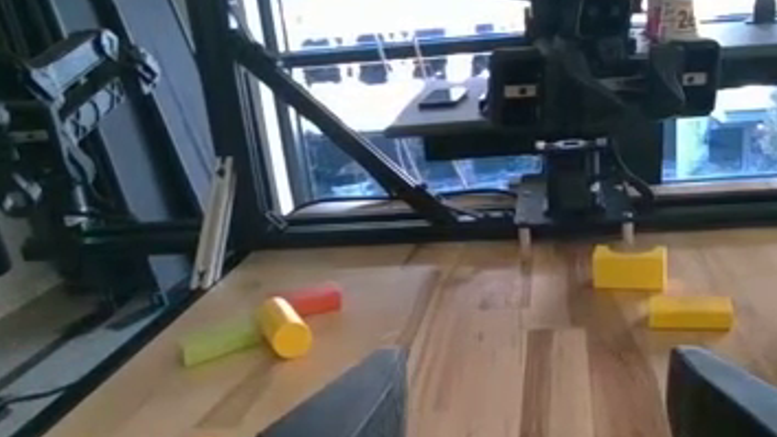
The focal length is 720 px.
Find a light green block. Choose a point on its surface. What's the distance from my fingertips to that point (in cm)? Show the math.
Where the fingertips would meet: pixel (548, 379), depth ≈ 10.9 cm
Light green block: pixel (229, 339), depth ≈ 56.1 cm
Forward = object depth - fingertip depth = 56.1 - 10.9 = 45.2 cm
Right of the fingertips ≈ -20.6 cm
Down from the fingertips ≈ 4.6 cm
Total distance = √(forward² + right² + down²) = √(45.2² + (-20.6)² + 4.6²) = 49.9 cm
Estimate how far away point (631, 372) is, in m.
0.482
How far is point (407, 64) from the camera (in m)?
3.699
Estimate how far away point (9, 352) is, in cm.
237.2
